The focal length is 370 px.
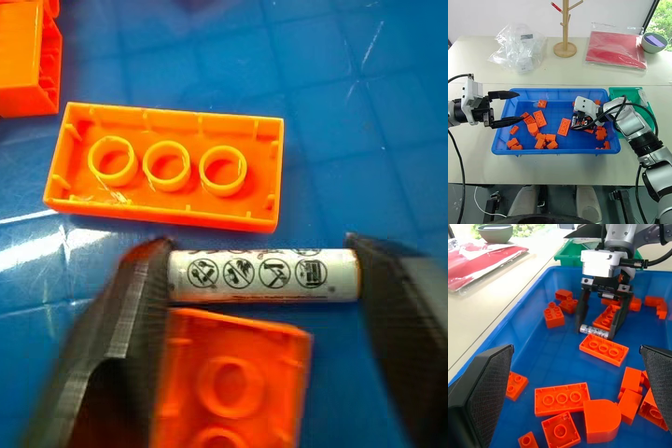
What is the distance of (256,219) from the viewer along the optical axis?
104 millimetres

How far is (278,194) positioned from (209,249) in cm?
2.6

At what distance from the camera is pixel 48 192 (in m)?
0.103

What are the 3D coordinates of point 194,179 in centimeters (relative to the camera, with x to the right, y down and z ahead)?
(-0.9, -1.4, 11.3)

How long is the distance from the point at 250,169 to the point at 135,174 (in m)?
0.035

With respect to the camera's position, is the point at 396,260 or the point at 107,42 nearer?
the point at 396,260

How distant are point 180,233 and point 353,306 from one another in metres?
0.055

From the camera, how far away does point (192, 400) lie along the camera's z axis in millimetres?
93

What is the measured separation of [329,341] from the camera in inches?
4.14

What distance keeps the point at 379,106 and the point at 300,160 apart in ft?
0.119

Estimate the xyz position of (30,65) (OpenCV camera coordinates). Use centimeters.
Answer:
(-6.0, -4.9, 11.0)

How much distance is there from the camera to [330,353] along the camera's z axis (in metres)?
0.104

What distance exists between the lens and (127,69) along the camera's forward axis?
0.129 meters

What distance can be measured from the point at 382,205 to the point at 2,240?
119mm

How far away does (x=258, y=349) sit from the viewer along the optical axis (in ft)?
0.315

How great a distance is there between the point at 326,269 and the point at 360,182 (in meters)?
0.039

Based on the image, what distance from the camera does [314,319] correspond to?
0.107m

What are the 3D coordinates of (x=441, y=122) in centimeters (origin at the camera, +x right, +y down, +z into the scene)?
(7.4, -3.4, 12.8)

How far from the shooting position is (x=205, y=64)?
132 mm

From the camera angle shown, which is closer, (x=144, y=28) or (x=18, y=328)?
(x=18, y=328)
